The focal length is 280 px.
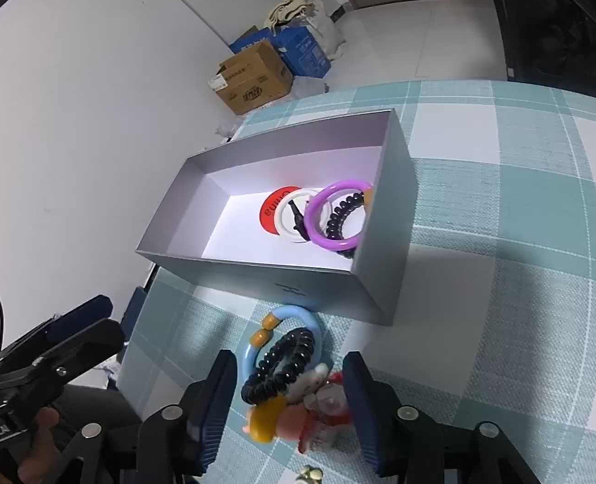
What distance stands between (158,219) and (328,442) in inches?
7.94

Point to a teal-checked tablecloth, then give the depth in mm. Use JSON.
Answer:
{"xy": [512, 251], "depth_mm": 121}

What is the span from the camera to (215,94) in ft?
3.59

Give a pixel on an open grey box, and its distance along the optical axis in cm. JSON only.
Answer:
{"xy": [379, 283], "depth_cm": 11.5}

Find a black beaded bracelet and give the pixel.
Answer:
(283,361)

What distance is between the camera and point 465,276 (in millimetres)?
130

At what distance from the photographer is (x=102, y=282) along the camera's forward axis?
2.768ft

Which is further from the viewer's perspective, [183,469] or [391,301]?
[391,301]

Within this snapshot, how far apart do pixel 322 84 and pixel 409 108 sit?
1022 mm

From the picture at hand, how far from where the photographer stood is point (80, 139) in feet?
2.32

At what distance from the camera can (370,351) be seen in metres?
0.14

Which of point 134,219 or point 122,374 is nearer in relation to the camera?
point 122,374

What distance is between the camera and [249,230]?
0.23 m

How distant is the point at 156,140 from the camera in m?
0.94

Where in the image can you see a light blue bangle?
(300, 314)

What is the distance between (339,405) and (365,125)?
147 millimetres

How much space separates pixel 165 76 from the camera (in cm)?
89.8

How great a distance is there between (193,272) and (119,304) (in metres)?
0.96

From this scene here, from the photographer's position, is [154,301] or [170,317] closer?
[170,317]

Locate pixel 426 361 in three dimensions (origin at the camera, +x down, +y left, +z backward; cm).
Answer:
(5.6, -6.3, -11.9)

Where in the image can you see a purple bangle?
[329,209]

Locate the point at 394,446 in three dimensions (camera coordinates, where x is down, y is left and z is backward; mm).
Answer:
(54, -27, -59)
